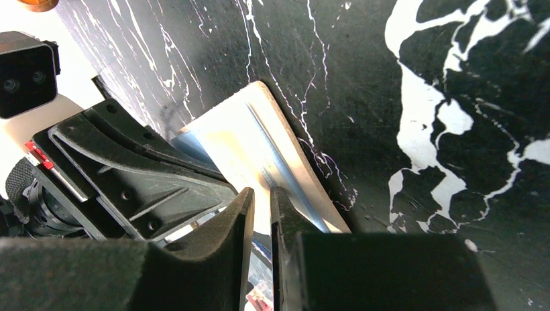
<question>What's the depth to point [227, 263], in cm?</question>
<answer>8.2 cm.</answer>
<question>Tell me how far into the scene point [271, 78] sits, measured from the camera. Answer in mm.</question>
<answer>111 mm.</answer>
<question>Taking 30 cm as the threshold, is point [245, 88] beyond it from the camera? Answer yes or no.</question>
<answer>No.</answer>
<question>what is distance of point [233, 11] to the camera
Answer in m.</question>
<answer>0.105 m.</answer>
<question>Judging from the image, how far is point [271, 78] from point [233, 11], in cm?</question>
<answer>2.7 cm.</answer>
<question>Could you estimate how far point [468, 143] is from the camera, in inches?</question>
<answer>2.6 in.</answer>
